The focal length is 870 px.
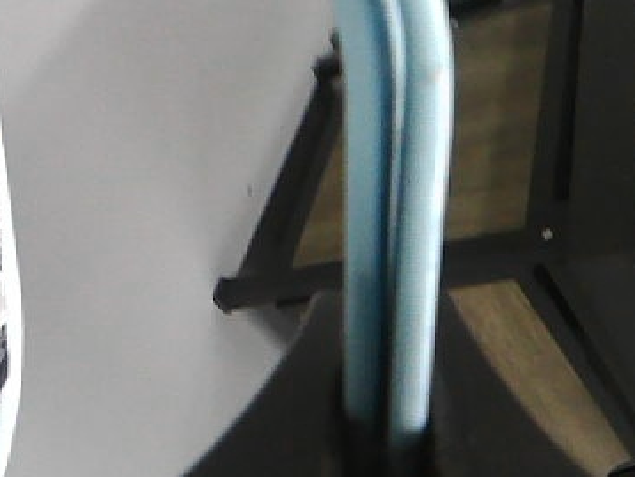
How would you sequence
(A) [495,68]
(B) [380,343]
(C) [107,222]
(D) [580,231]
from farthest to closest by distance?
(A) [495,68]
(C) [107,222]
(D) [580,231]
(B) [380,343]

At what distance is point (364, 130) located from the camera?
8.6cm

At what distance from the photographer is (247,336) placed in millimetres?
1588

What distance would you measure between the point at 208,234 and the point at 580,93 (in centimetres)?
67.2

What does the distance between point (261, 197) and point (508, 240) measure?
0.566m

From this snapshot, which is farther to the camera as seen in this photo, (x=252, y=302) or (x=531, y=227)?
(x=252, y=302)

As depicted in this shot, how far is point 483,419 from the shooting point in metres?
0.086

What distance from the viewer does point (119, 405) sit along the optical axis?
1.331 m

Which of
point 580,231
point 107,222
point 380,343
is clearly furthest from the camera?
point 107,222

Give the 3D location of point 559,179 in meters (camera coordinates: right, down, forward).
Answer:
(0.359, -0.085, 1.281)

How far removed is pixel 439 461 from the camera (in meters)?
0.079

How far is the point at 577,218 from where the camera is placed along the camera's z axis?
1.182m

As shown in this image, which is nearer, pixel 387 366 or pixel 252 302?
pixel 387 366

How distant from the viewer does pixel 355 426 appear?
3.72 inches

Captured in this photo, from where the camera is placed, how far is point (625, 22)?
1.412 meters

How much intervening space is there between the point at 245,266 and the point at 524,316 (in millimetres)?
520

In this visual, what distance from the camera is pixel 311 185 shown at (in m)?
1.672

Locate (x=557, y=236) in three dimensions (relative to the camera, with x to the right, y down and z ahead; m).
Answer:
(0.333, -0.001, 1.207)

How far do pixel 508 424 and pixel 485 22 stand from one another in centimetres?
172.4

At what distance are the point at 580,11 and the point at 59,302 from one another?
1.033 m

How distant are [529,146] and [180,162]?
1.931 feet

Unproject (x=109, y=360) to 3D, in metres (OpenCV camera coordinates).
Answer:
(-0.297, 0.172, 1.325)

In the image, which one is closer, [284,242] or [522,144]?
[522,144]
